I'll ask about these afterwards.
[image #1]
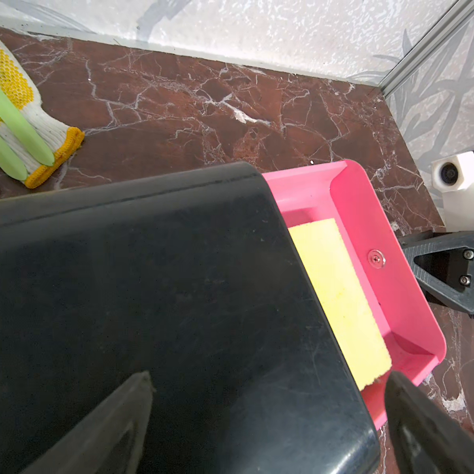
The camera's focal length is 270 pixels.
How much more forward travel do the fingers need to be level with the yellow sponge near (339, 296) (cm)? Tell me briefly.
Roughly 11.8 centimetres.

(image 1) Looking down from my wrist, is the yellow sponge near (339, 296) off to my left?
Nope

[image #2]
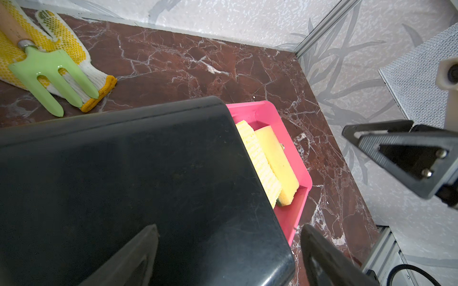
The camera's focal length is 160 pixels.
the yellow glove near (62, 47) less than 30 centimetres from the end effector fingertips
Nope

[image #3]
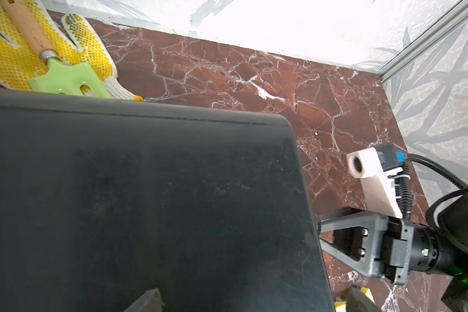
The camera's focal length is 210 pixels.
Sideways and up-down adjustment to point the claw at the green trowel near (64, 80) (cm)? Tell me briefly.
The move is 23.9 centimetres left and 7.9 centimetres up.

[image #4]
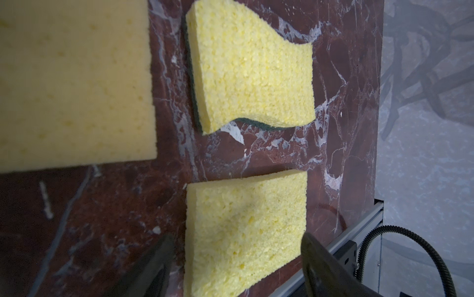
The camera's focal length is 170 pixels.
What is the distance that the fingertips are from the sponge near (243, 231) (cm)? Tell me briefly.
About 2.5 centimetres from the sponge near (243, 231).

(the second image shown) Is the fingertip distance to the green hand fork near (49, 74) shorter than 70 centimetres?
Yep

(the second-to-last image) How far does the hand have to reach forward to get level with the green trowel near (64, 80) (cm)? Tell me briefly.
About 22.8 centimetres, forward only.

